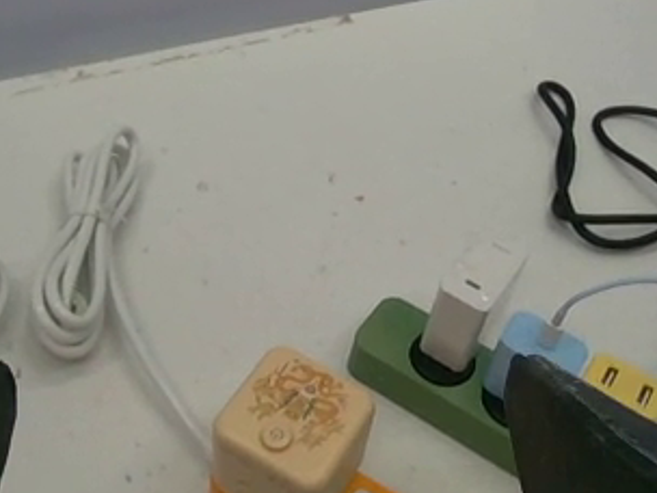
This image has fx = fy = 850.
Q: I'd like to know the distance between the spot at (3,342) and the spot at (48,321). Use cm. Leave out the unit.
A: 5.1
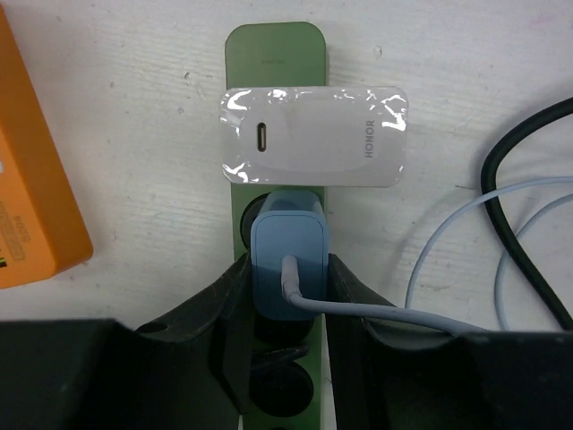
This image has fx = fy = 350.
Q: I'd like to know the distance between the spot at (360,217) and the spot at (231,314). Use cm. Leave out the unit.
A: 12.3
